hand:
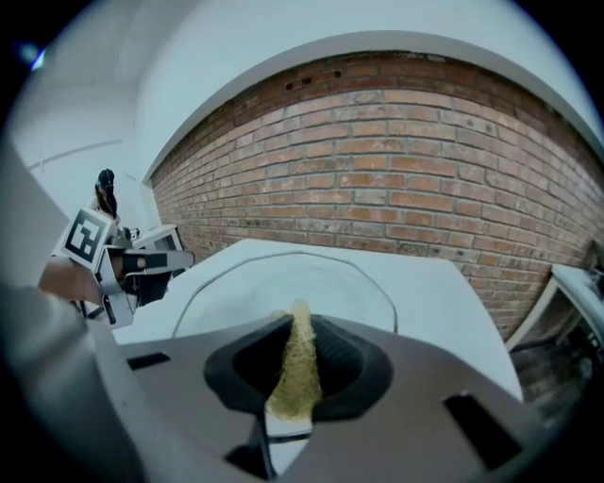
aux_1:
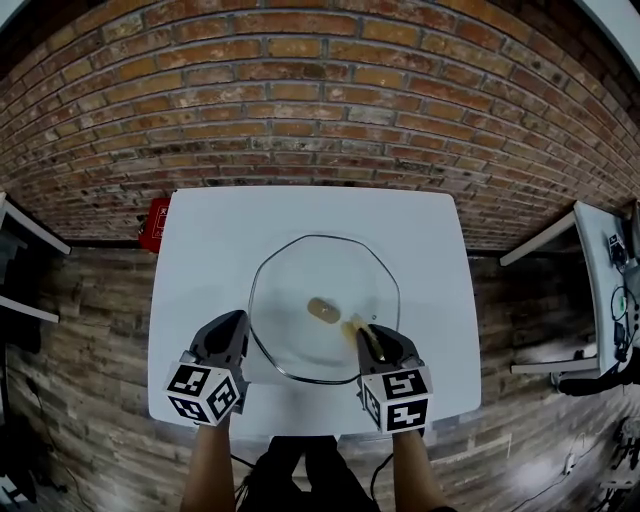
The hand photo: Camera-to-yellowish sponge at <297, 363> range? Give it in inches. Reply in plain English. It's 3.2 in away.
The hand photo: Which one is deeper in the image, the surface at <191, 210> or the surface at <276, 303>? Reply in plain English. Probably the surface at <191, 210>.
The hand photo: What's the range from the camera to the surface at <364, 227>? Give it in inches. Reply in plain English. That's 19.8 in.
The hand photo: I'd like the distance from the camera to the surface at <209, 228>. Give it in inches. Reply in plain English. Close to 36.9 in.
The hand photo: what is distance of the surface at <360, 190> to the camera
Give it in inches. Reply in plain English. Roughly 18.2 in from the viewpoint.
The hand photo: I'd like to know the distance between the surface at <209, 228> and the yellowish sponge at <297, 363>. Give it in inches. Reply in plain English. The distance is about 43.7 in.
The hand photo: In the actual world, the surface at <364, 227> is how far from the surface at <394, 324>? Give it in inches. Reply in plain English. roughly 14.6 in
